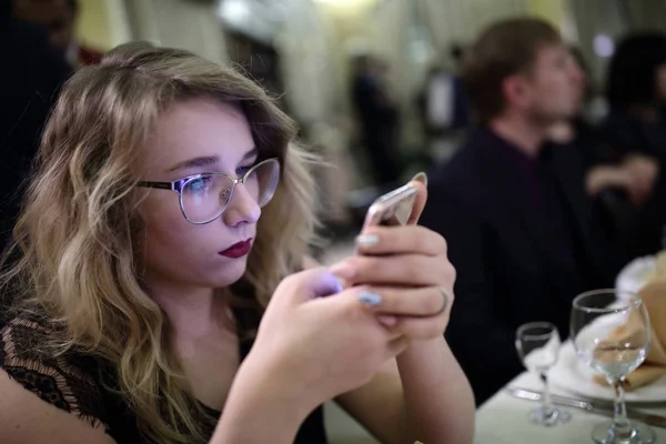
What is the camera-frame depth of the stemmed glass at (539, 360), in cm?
103.6
